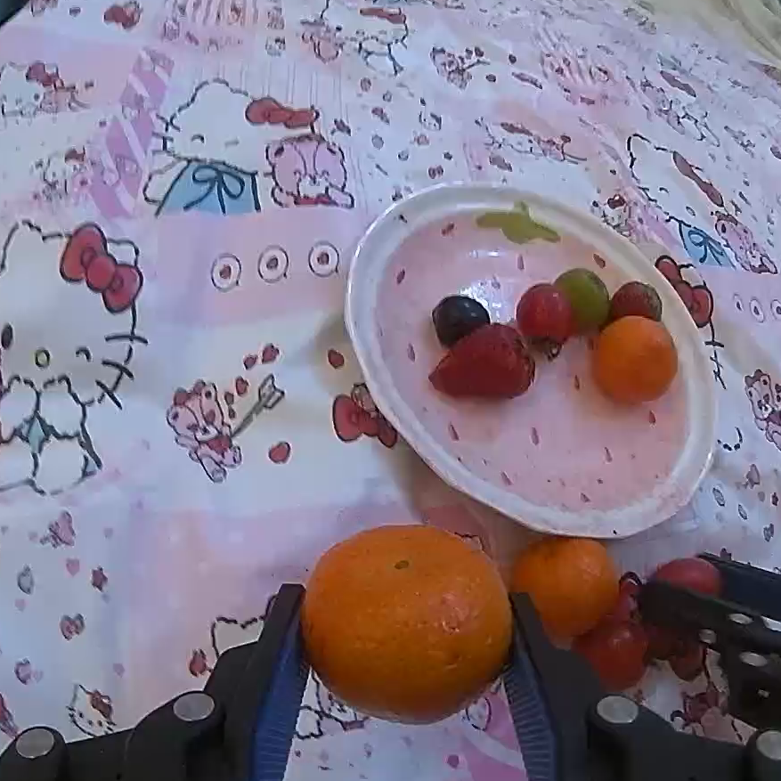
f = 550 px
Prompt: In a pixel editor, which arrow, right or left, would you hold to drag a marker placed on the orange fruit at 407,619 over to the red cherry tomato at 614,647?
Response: Right.

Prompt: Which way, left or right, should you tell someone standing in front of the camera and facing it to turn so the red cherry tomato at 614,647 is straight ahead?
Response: Left.

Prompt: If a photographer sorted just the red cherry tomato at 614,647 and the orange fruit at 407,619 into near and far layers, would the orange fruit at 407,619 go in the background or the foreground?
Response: The foreground.

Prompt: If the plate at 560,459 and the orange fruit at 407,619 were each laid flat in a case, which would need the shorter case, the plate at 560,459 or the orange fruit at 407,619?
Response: The orange fruit.

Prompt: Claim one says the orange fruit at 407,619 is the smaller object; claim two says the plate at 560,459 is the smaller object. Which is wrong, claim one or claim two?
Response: Claim two.

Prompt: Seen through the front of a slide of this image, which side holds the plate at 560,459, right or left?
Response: Right.

